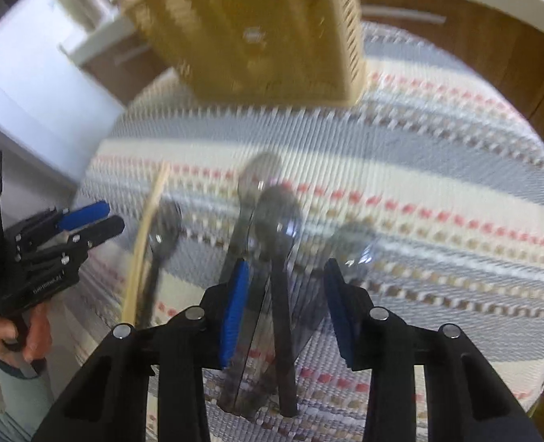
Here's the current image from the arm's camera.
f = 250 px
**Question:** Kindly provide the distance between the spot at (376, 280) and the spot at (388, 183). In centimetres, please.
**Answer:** ~6.9 centimetres

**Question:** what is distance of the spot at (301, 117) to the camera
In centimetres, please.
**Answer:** ~20.0 centimetres

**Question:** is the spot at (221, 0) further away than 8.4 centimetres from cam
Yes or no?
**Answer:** yes

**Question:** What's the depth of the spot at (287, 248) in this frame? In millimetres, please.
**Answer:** ~167 millimetres

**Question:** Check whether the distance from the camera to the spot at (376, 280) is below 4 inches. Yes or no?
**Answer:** no

